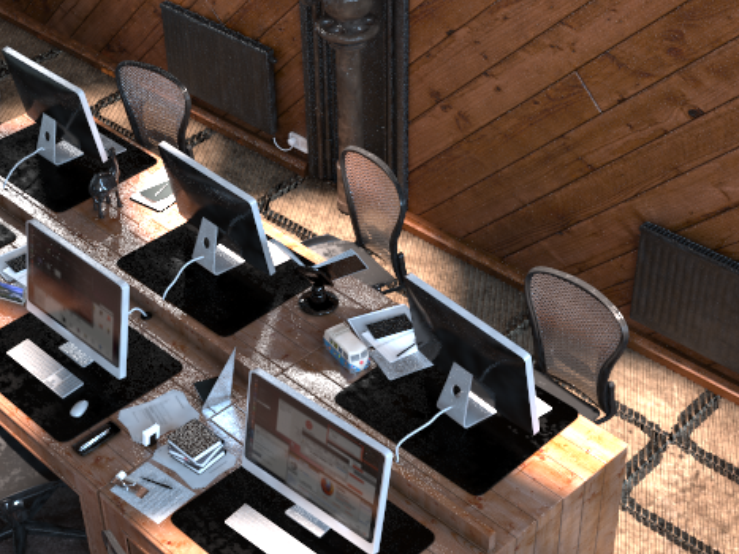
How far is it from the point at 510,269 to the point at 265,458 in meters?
2.75

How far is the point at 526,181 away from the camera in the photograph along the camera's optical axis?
24.8 ft

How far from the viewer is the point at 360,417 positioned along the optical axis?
6052 millimetres

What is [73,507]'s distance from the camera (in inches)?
262

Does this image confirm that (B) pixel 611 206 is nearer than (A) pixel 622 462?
No

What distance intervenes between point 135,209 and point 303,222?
4.65ft

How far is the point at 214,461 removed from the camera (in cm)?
585

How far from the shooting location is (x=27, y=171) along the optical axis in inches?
299

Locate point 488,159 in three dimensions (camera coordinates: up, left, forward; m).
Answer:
(0.65, -0.65, 7.69)

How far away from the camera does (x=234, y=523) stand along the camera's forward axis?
18.2 ft

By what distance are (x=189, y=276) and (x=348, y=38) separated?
5.67 ft

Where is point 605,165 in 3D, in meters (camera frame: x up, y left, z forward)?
(0.56, -1.19, 7.12)

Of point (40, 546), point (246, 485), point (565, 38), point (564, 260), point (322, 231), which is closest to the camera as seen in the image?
point (246, 485)

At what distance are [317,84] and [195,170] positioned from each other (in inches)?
77.3

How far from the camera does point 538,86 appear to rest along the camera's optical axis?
717 centimetres

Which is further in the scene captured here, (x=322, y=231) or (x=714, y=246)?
(x=322, y=231)

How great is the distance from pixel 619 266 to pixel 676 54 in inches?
52.2

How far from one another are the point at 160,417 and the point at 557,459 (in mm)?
1705

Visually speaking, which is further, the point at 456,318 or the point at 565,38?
the point at 565,38

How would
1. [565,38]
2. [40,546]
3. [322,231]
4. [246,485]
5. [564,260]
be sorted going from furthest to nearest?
[322,231], [564,260], [565,38], [40,546], [246,485]

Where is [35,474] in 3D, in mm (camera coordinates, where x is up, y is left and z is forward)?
(-873, 1481, 6196)

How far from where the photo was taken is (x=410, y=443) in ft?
19.4

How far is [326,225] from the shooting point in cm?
844
